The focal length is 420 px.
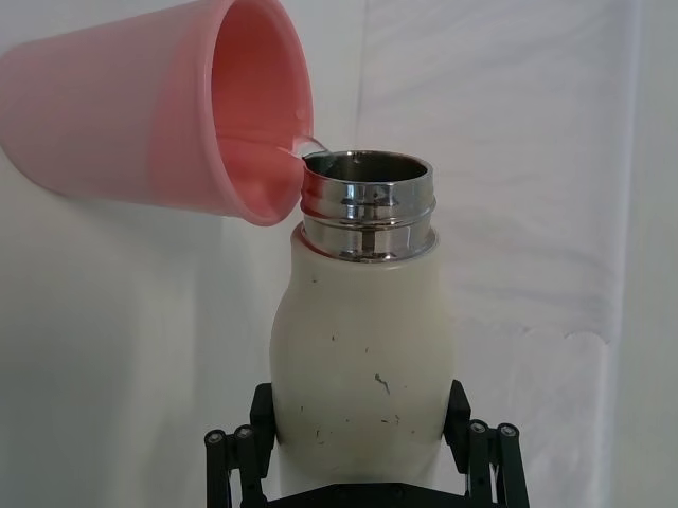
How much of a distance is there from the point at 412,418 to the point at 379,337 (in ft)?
0.111

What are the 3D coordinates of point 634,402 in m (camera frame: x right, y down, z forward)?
(0.318, 0.155, 0.450)

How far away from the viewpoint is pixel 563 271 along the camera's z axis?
43.6cm

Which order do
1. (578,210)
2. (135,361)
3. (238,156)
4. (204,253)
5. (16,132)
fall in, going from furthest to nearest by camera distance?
(578,210), (204,253), (135,361), (238,156), (16,132)

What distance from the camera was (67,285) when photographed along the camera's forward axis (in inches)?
6.09

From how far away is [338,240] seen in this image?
0.389 feet

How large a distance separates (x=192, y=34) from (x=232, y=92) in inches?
2.24

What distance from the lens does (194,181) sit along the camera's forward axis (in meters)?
0.108

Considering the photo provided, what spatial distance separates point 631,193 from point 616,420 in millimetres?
248

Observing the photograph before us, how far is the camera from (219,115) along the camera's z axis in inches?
6.23

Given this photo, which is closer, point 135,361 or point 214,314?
point 135,361

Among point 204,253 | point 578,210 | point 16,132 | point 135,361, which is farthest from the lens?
point 578,210

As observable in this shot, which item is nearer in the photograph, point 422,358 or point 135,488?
point 422,358

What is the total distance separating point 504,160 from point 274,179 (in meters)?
0.377

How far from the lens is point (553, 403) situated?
432 mm

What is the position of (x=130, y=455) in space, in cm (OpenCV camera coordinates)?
(-9.7, 9.0, 19.0)

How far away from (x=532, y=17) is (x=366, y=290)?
1.575 feet

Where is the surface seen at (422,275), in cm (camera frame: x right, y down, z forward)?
(2.4, 0.4, 12.3)

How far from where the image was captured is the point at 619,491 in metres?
0.453

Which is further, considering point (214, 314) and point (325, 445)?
point (214, 314)

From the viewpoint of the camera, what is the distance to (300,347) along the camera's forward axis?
13.2 centimetres

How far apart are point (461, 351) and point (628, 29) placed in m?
0.380

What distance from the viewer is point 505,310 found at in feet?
1.478
